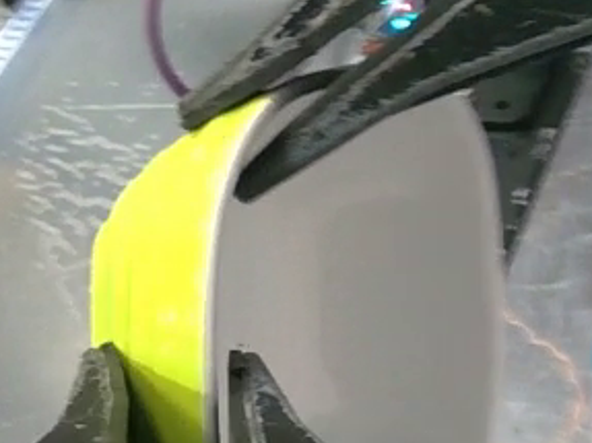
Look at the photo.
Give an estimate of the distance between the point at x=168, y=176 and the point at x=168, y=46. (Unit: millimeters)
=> 506mm
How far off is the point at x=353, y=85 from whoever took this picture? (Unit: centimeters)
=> 12.4cm
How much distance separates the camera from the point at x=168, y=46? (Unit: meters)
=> 0.626m
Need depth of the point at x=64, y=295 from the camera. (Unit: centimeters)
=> 52.1cm
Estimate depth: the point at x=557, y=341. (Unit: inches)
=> 14.6in
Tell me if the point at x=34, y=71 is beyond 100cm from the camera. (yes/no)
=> no
